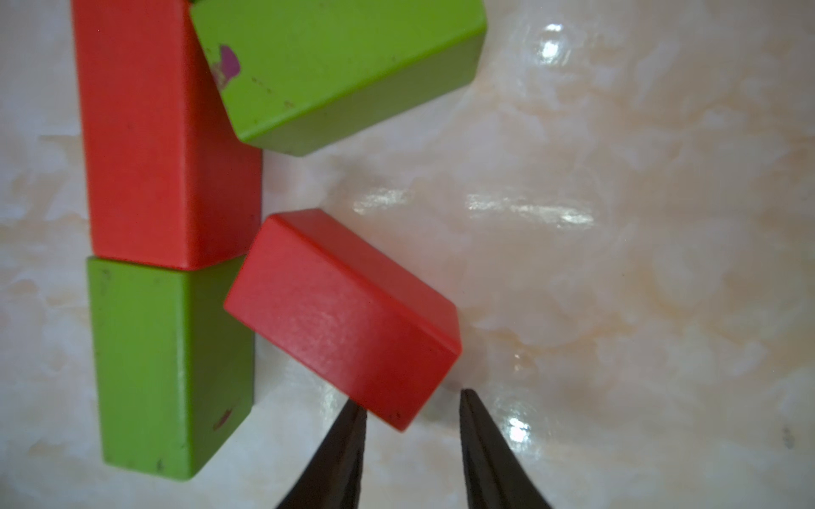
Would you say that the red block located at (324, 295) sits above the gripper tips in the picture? Yes.
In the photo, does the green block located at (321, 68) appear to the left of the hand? yes
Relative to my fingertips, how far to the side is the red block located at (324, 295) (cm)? 2.1 cm left or so.
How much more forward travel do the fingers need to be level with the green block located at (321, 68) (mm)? I'd say 11 mm.
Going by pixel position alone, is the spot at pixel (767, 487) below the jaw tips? Yes.
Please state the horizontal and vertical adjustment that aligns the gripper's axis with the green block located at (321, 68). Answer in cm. Move 2.1 cm left and 9.3 cm up.
